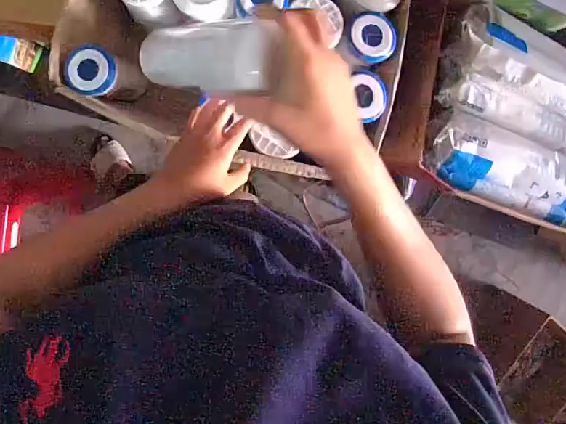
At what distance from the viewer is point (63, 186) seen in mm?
1094

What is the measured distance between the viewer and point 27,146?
3.766ft

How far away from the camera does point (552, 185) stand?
56.1 cm

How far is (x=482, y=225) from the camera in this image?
1497 mm

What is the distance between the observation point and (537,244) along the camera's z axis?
1622 mm

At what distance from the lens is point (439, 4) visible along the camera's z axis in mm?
517

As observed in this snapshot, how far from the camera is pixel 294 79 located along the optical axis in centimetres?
30.7

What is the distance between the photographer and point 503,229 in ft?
4.971
